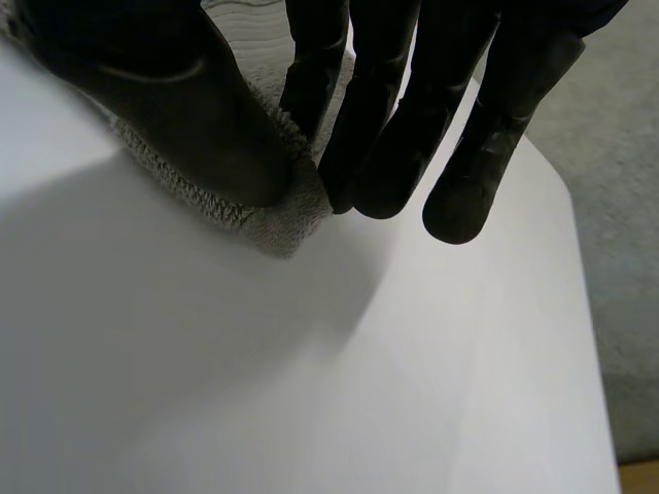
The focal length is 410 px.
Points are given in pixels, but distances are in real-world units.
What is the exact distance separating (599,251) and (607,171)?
0.135 metres

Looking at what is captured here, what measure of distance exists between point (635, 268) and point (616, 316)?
104 millimetres

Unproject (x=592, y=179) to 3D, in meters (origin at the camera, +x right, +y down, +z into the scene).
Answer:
(0.391, -0.094, 0.590)

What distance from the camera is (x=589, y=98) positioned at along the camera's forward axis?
542mm

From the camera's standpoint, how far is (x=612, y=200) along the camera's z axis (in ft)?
1.945

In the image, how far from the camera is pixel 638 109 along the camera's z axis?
52.6 cm

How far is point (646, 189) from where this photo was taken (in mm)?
567

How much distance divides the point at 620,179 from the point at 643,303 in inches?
8.86

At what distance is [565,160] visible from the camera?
1.941ft

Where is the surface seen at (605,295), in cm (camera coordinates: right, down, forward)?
(46.9, 8.8, 67.3)

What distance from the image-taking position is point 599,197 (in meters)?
0.597

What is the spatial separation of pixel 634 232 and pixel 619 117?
178 millimetres

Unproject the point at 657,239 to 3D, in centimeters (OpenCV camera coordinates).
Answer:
(48.9, -0.6, 59.3)

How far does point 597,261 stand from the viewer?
2.128 ft

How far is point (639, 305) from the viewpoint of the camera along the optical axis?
65.6 cm

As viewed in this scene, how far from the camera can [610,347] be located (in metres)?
0.716
